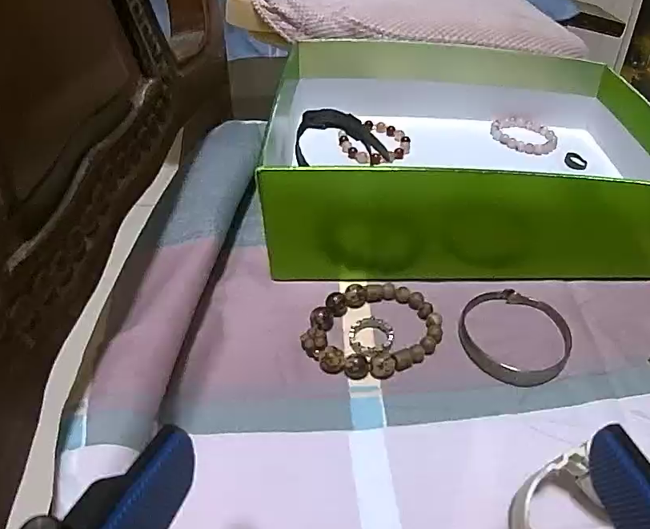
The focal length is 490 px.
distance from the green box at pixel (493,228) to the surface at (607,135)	22.4cm
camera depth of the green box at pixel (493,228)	24.2cm
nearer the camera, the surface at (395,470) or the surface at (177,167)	the surface at (395,470)
